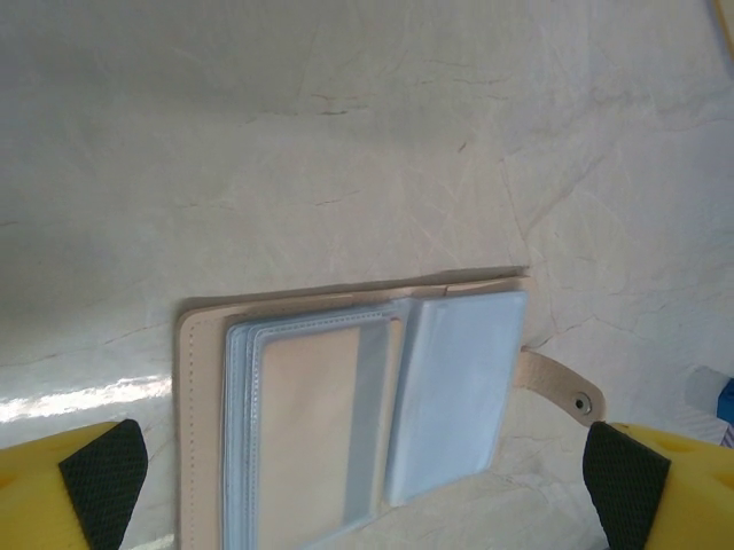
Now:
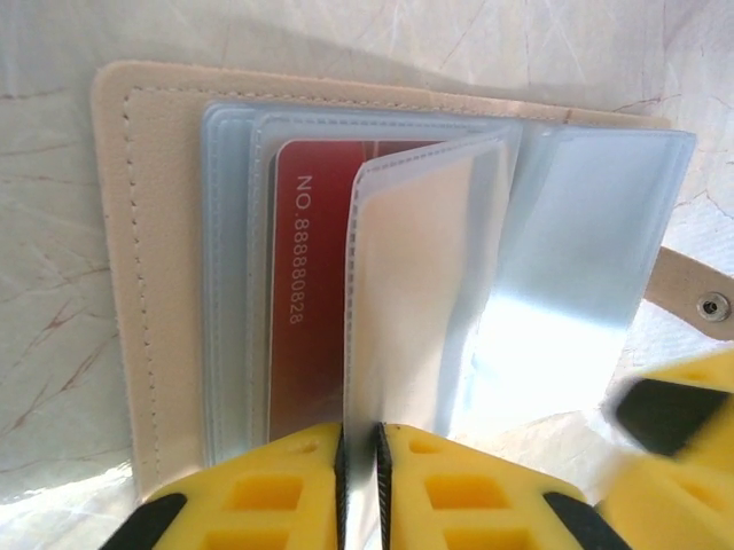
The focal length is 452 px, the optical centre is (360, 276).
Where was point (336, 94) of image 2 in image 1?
[299, 302]
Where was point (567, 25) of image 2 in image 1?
[444, 242]
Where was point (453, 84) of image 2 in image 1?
[370, 285]
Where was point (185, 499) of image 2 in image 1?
on the gripper
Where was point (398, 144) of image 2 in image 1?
[334, 326]
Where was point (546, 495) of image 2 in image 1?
on the gripper
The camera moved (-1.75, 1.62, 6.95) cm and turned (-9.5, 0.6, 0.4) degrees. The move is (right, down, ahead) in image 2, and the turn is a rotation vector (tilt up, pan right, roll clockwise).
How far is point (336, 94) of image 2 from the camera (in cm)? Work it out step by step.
Same point in image 1: (299, 302)
Lens distortion: small
With the camera's turn undone = (299, 302) rotated by (9.5, -0.6, -0.4) degrees = (294, 227)
Disparity in y = 227 - 94 = 133 px
Pixels from centre = 227 - 276 = -49 px
Depth = (focal length · move down - pixels from centre · move ahead) / disparity = (452 · 1.62 - (-49) · 6.95) / 133 = (732.24 - (-340.55)) / 133 = 1072.79 / 133 = 8.1 cm
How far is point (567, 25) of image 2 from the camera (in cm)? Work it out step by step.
Same point in image 1: (444, 242)
Lens distortion: small
With the camera's turn undone = (444, 242) rotated by (9.5, -0.6, -0.4) degrees = (441, 165)
Disparity in y = 165 - 25 = 140 px
Pixels from centre = 165 - 276 = -111 px
Depth = (focal length · move down - pixels from centre · move ahead) / disparity = (452 · 1.62 - (-111) · 6.95) / 140 = (732.24 - (-771.45)) / 140 = 1503.69 / 140 = 10.7 cm
